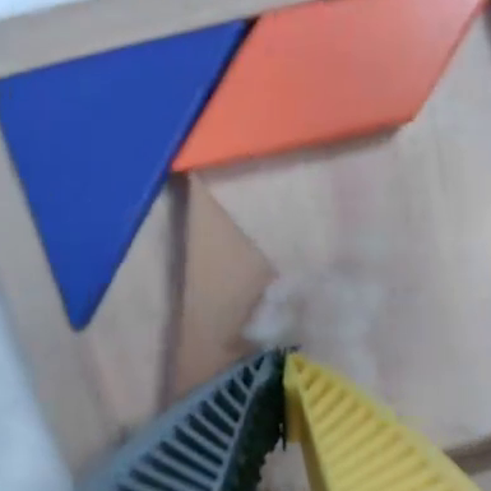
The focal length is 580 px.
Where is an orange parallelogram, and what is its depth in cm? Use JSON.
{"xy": [330, 70], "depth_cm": 10.6}
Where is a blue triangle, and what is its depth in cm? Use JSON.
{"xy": [95, 125], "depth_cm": 10.6}
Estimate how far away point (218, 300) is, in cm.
11.6
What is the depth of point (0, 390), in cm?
11.5
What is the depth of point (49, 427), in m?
0.116
